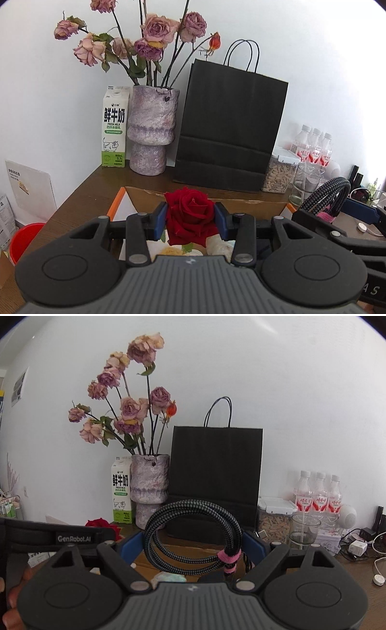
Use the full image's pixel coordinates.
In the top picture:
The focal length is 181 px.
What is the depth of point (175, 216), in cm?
14.1
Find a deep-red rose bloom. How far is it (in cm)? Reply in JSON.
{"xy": [189, 215], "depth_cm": 13.5}
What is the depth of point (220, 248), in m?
0.240
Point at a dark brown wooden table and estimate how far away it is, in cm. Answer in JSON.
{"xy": [79, 208], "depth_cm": 31.9}
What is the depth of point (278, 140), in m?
0.575
